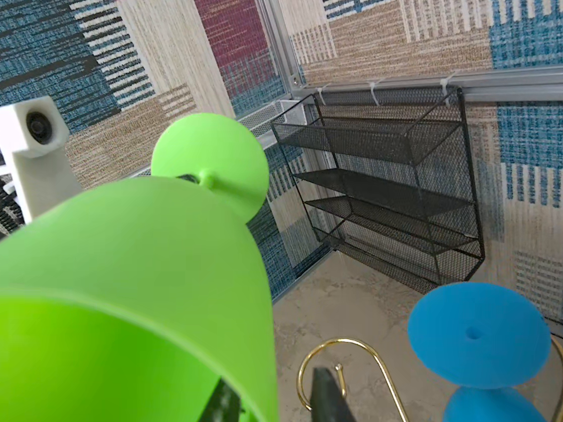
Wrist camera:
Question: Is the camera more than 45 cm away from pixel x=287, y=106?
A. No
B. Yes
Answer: B

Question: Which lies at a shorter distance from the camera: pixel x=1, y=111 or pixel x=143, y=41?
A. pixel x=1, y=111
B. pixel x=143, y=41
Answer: A

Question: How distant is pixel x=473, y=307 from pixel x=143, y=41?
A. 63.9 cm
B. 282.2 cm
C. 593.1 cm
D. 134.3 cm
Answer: A

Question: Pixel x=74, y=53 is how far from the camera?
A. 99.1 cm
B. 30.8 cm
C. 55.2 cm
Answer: C

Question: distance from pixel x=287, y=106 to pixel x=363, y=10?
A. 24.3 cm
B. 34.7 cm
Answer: A

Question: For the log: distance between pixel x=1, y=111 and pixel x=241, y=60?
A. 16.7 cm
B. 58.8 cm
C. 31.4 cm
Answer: B

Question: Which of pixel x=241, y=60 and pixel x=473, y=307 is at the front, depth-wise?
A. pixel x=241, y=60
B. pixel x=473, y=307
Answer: B

